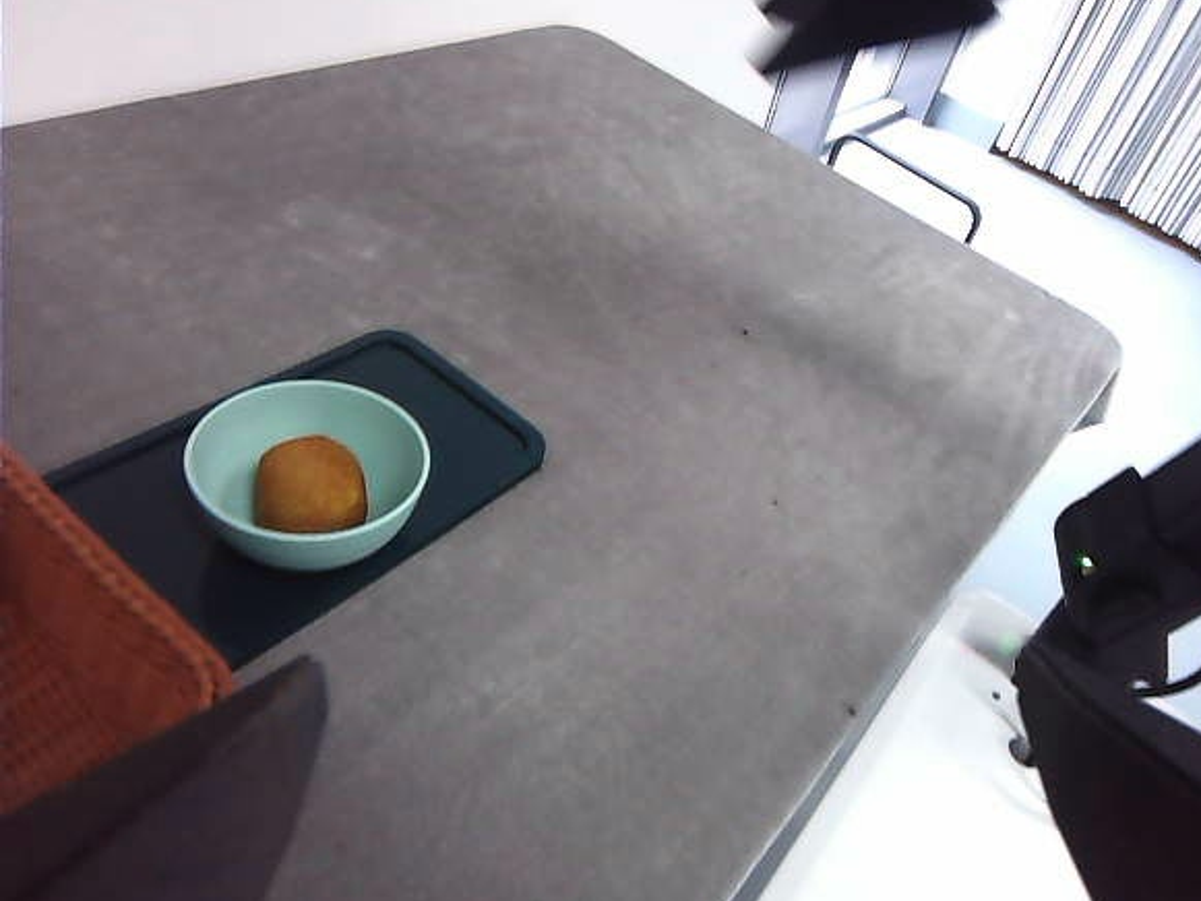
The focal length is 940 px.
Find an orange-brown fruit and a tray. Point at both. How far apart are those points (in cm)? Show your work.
Orange-brown fruit: pixel (311, 484), depth: about 50.0 cm
Tray: pixel (466, 439), depth: about 61.4 cm
Gap across the image: about 6.2 cm
Depth gap = 61.4 - 50.0 = 11.4 cm
Distance = sqrt(gap across the image^2 + depth gap^2) = sqrt(6.2^2 + 11.4^2) = 13.0 cm
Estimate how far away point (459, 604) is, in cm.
52.4
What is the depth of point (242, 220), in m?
0.726
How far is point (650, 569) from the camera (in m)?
0.574
